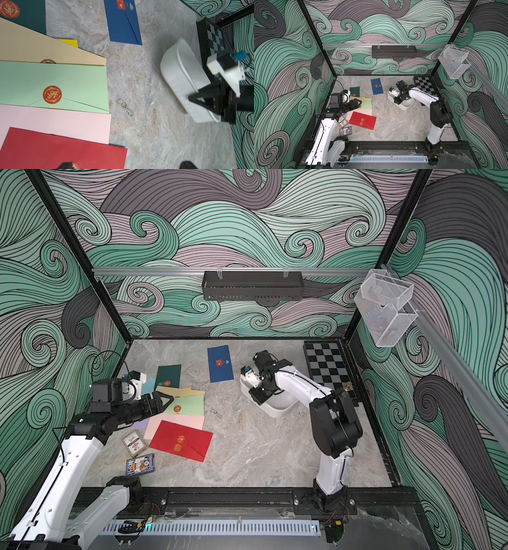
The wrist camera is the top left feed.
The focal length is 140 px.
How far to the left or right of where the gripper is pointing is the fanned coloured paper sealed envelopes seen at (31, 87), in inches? Best guess: 6.3 inches to the left.
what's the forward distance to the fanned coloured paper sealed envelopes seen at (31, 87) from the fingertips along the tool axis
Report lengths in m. 0.151 meters or so.
